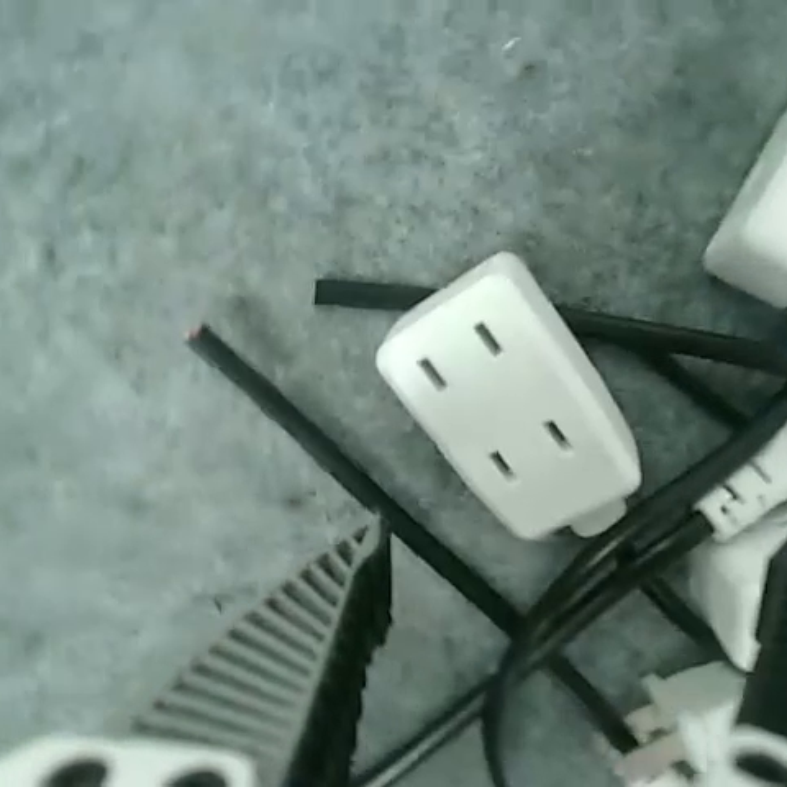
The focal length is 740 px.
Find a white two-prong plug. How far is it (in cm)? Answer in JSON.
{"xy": [482, 361], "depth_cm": 13.0}
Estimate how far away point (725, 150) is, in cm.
16.1
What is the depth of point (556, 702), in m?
0.177
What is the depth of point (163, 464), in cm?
15.1
